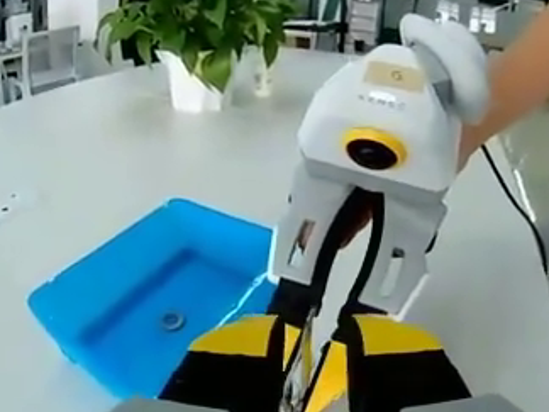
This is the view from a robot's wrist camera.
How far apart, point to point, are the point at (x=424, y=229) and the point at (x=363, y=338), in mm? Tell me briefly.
roughly 95 millimeters
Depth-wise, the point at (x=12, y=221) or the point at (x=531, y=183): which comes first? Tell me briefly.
Looks like the point at (x=12, y=221).
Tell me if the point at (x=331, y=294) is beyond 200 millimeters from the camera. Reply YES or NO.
YES
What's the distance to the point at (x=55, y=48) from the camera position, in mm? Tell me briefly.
That's 2011 millimeters.
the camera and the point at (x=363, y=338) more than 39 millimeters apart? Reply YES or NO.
YES
